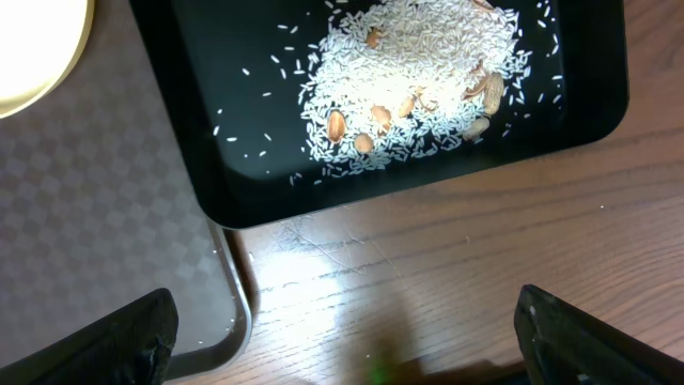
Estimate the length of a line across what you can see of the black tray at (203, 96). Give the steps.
Physical span ≈ 27.9 cm
Opposite edges: (169, 114), (623, 114)
Span in the image = 623 - 169 = 454 px
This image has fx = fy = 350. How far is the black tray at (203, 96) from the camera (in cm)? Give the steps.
Distance = focal length × physical span / span in the image = 350 × 27.9 / 454 = 21.5 cm
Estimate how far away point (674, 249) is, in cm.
27.7
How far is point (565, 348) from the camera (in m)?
0.072
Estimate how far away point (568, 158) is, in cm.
25.8
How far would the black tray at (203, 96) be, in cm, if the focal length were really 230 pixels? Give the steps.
Distance = focal length × physical span / span in the image = 230 × 27.9 / 454 = 14.1 cm
